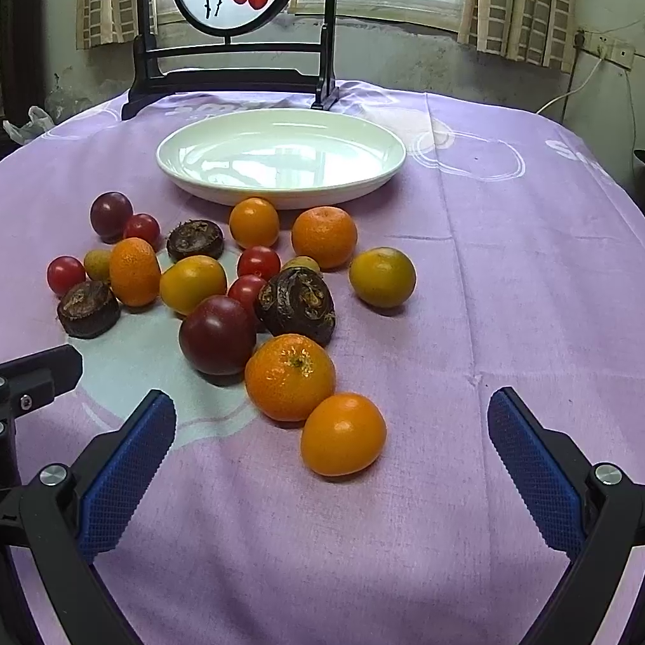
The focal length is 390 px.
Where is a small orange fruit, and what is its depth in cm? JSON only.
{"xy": [290, 372], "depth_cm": 17.5}
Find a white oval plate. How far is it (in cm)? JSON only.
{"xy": [297, 158], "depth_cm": 41.5}
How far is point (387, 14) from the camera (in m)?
0.973
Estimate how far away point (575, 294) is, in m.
0.264
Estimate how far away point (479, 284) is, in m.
0.271
